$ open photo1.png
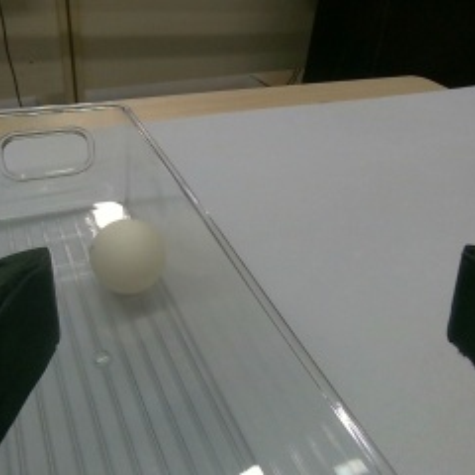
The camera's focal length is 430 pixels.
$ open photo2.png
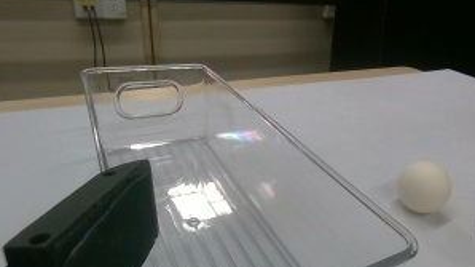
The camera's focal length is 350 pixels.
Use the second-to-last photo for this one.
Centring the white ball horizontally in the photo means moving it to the right.
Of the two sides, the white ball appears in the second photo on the right.
